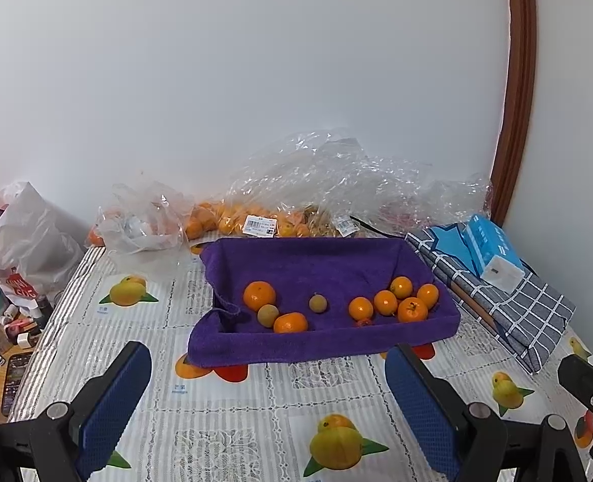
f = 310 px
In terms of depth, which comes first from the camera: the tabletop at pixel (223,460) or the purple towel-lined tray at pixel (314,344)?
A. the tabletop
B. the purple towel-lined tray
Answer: A
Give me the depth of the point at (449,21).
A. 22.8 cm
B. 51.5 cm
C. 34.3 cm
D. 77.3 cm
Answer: B
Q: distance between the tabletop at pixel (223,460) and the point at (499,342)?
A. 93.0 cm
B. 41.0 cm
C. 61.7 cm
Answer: B
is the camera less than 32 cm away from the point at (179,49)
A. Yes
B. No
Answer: B
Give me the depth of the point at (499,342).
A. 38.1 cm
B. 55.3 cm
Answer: A
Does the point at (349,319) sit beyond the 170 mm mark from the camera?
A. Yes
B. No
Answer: A
